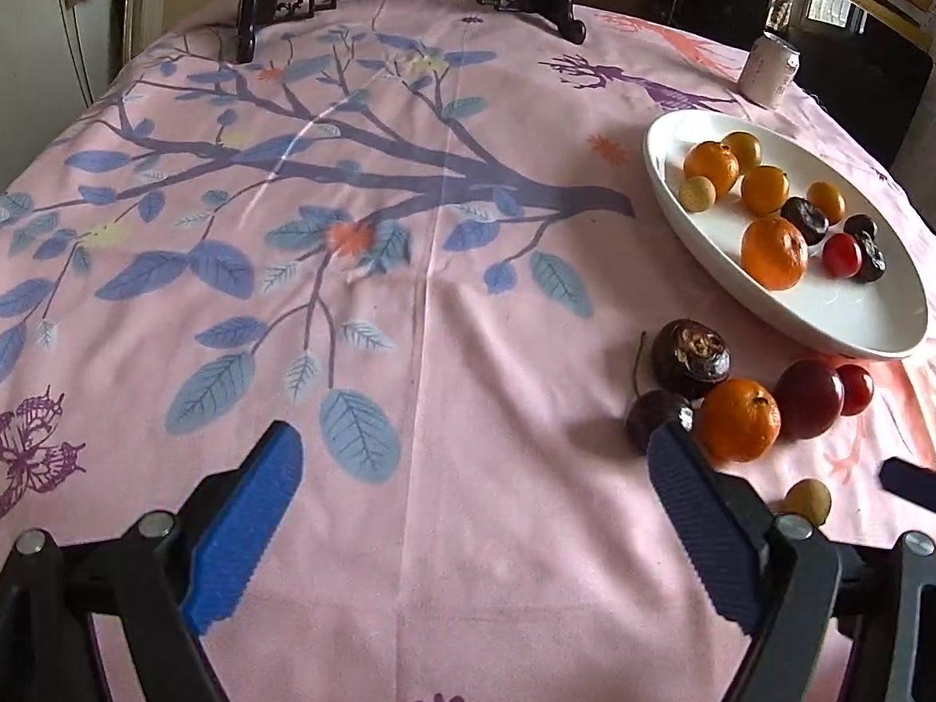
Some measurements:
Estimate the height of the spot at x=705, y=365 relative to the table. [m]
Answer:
Around 0.016 m.
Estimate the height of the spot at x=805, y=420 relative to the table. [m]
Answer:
Around 0.018 m.
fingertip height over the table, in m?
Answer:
Around 0.054 m.
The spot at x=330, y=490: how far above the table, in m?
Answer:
Around 0.000 m.
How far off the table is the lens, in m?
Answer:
Around 0.173 m.
